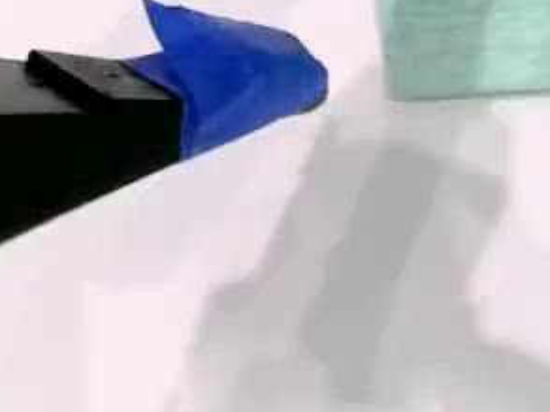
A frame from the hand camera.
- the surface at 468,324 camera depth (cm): 9.7
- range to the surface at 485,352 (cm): 9.6
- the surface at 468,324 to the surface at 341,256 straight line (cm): 2.2
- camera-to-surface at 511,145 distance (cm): 9.1
